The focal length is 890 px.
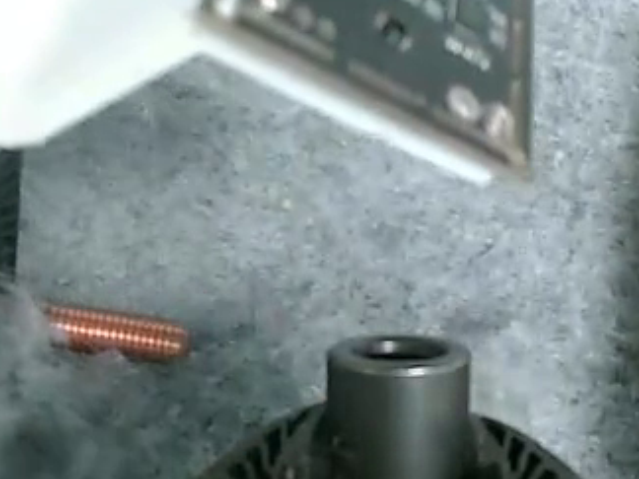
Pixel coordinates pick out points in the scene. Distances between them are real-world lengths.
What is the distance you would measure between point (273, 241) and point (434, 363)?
0.327 feet

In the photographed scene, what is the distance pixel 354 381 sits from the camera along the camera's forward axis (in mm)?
112

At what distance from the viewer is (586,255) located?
215 millimetres

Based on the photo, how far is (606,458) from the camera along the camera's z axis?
0.609ft

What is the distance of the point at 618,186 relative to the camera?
229 mm

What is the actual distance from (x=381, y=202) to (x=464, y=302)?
0.033 meters

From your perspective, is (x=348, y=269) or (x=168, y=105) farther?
(x=168, y=105)

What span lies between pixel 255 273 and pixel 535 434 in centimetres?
7.1

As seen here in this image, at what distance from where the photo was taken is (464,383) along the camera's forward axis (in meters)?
0.115

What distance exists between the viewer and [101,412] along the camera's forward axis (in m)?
0.181

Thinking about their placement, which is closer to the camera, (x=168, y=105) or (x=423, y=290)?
(x=423, y=290)

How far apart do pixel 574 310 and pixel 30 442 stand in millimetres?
120

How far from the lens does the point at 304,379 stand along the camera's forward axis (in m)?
0.189

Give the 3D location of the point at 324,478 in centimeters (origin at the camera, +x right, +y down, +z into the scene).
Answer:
(0.1, 3.1, 11.4)

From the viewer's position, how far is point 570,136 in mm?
237

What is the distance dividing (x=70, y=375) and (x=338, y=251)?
0.206ft

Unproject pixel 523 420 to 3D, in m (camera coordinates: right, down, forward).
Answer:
(0.044, 0.039, 0.188)

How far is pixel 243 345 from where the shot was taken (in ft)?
0.629

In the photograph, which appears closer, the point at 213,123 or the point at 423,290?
the point at 423,290

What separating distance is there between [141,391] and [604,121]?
14.3 cm

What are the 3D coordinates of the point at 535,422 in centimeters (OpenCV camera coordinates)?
(4.7, 4.0, 18.9)
